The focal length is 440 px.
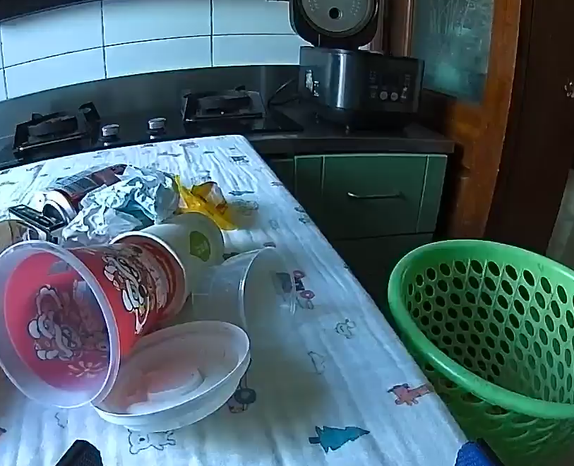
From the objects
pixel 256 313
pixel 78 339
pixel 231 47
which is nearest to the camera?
pixel 78 339

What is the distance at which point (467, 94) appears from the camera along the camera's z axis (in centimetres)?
104.3

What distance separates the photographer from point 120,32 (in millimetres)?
1160

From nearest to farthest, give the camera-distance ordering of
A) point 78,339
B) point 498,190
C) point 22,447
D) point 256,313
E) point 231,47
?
1. point 22,447
2. point 78,339
3. point 256,313
4. point 498,190
5. point 231,47

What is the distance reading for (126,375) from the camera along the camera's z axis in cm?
23.2

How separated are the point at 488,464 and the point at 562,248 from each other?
2797mm

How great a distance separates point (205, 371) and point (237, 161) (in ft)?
1.590

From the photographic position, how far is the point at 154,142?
808 millimetres

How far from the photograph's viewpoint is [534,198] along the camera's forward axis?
3.244 feet

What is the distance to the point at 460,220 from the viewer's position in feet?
3.496

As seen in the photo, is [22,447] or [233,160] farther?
[233,160]

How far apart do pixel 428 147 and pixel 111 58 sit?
93.9 cm

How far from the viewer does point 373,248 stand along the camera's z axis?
1.074 meters

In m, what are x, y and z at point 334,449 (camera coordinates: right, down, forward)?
(0.025, 0.111, 0.204)

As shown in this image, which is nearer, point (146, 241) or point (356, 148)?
point (146, 241)

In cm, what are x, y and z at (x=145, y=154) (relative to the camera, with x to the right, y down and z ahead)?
(-24.4, -14.4, 73.0)

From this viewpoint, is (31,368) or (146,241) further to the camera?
(146,241)

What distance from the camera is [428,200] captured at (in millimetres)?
1053

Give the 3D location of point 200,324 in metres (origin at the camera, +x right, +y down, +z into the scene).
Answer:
(-0.054, 0.057, 0.265)

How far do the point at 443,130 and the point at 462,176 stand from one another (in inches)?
5.74

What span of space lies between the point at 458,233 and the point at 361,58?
1.648 ft

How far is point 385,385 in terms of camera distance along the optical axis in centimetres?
24.8

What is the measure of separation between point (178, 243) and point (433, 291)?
30.3 cm
